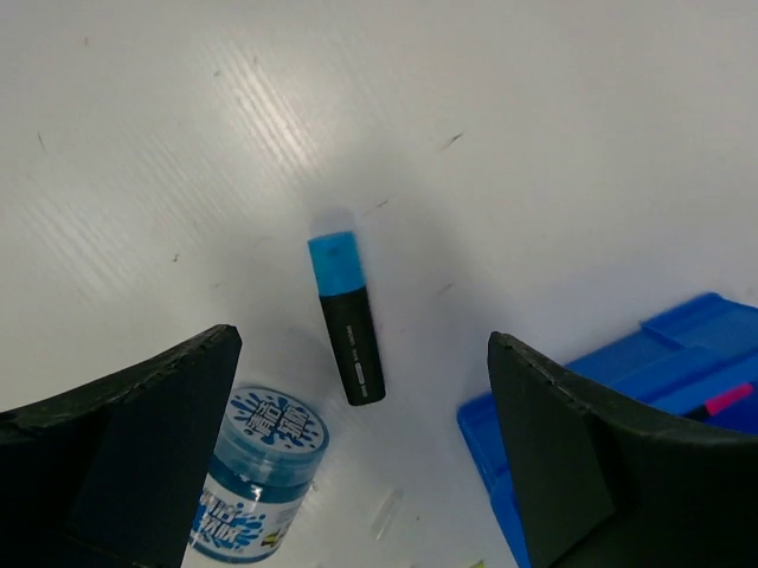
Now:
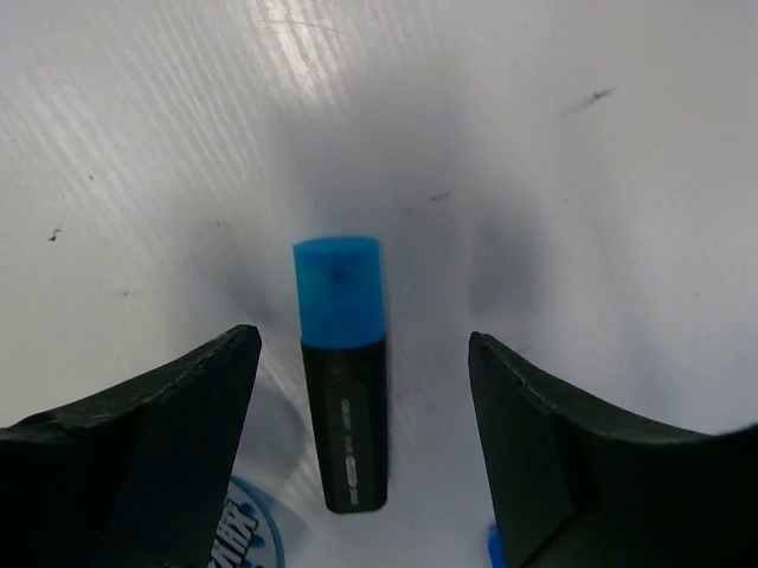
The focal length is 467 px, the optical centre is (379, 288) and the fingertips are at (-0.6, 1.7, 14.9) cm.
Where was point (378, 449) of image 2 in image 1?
[373, 356]
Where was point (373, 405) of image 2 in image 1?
[364, 324]
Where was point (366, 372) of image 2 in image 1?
[357, 304]
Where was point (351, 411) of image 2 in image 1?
[353, 332]
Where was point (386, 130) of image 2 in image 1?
[347, 173]
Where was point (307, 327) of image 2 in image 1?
[320, 285]
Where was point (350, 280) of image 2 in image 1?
[339, 255]
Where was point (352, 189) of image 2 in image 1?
[335, 207]
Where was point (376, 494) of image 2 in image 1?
[377, 389]
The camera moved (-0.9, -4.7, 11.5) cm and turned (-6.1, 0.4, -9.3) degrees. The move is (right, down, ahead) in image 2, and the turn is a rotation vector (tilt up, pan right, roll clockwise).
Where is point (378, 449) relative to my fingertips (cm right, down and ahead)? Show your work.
Match in image 1: (373, 356)
Lens distortion: small
Without the rotation = (373, 356) rotated by (6.1, -0.4, 9.3) degrees = (363, 304)
Disparity in y = 304 − 449 = -145 px
Pixels from centre = 304 − 288 = 16 px
Depth = (focal length × move down − pixels from centre × move ahead) / disparity = (467 × (-4.7) − 16 × 11.5) / (-145) = (-2194.9 − 184) / (-145) = -2378.9 / (-145) = 16.4 cm
Right of the camera = (x − centre x) × depth / focal length = (378 − 379) × 16.4 / 467 = 0.0 cm
Down from the camera = (y − centre y) × depth / focal length = (449 − 288) × 16.4 / 467 = 5.7 cm
From the fingertips = (right, down, depth) − fingertips = (0.0, 5.7, 16.4) − (-0.6, 1.7, 14.9) = (0.6, 4.0, 1.5) cm
If I closed now, would that point be between the fingertips? no
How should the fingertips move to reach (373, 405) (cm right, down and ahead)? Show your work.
Match in image 1: (364, 324)
Lens distortion: small
Without the rotation = (364, 324) rotated by (6.1, -0.4, 9.3) degrees = (359, 271)
Disparity in y = 271 − 405 = -134 px
Pixels from centre = 271 − 288 = -17 px
Depth = (focal length × move down − pixels from centre × move ahead) / disparity = (467 × (-4.7) − (-17) × 11.5) / (-134) = (-2194.9 − (-195.5)) / (-134) = -1999.4 / (-134) = 14.9 cm
Right of the camera = (x − centre x) × depth / focal length = (373 − 379) × 14.9 / 467 = -0.2 cm
Down from the camera = (y − centre y) × depth / focal length = (405 − 288) × 14.9 / 467 = 3.7 cm
From the fingertips = (right, down, depth) − fingertips = (-0.2, 3.7, 14.9) − (-0.6, 1.7, 14.9) = (0.4, 2.0, 0.0) cm
If I closed now, would that point be between the fingertips? maybe
